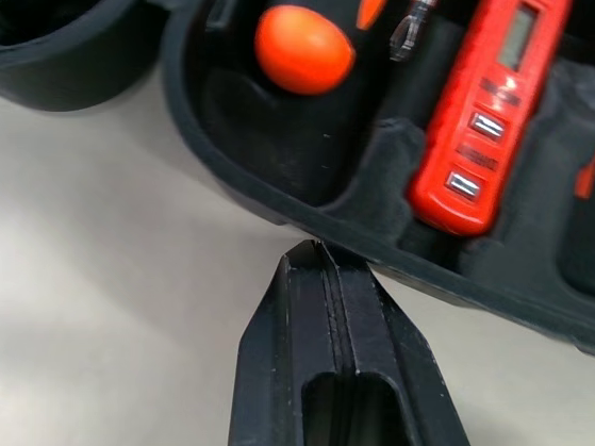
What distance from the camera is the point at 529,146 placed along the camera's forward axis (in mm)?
100

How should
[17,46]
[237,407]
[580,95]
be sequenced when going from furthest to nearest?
[580,95]
[17,46]
[237,407]

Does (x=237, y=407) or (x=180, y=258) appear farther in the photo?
(x=180, y=258)

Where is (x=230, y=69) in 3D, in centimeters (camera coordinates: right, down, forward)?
(-1.6, -3.7, 10.2)

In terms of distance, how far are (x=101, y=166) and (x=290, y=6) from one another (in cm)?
6.0

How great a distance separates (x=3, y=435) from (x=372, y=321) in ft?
0.30

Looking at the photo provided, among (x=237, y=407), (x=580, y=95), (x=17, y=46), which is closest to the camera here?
(x=237, y=407)

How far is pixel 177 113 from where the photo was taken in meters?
0.08

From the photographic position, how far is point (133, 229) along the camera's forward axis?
105mm

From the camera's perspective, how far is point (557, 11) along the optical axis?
0.10 m

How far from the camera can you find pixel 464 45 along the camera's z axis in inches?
4.19

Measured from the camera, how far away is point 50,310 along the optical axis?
3.93 inches

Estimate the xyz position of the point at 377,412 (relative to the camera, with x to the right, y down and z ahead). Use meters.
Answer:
(0.011, 0.027, 0.061)

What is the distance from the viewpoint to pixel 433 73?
0.352 feet

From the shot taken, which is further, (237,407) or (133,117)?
(133,117)

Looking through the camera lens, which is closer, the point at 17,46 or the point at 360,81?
the point at 17,46

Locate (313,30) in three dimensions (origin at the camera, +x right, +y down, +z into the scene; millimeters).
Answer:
(3, -42, 93)

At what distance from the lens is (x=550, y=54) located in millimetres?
105

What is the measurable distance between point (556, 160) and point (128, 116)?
0.10 m

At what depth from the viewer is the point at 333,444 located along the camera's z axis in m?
0.07

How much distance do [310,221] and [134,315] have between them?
0.187 ft

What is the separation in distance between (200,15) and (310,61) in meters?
0.03

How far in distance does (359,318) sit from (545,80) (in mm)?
79
